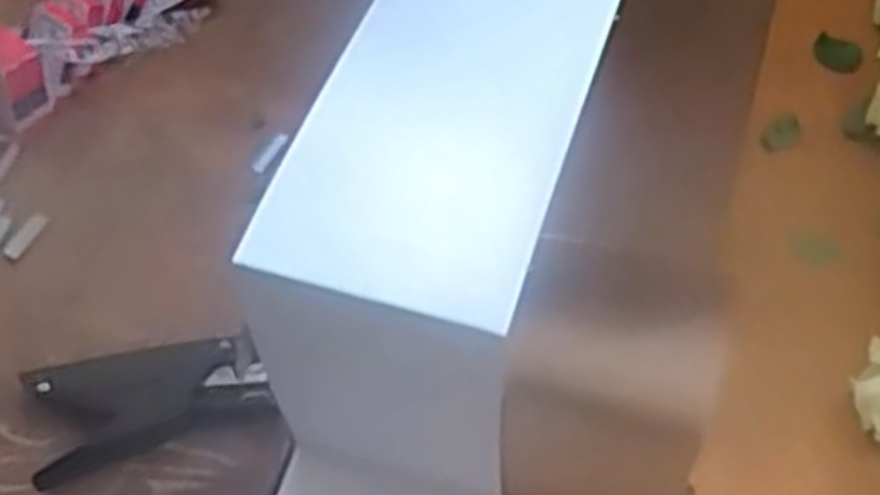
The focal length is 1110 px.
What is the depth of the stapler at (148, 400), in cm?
66.7
